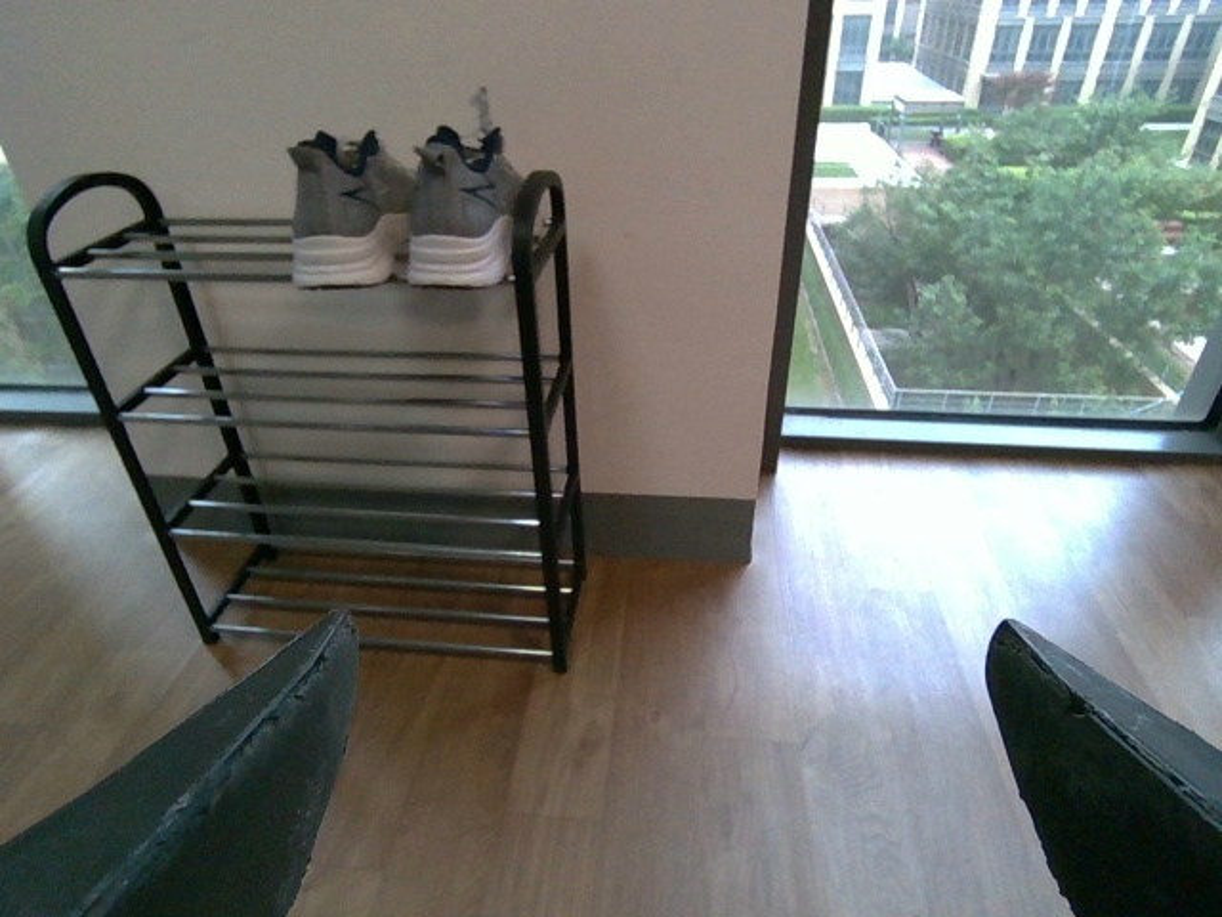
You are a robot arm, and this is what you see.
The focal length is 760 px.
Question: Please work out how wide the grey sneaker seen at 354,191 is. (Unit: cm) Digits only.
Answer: 9.6

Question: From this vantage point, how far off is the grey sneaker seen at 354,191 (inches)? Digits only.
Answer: 25.4

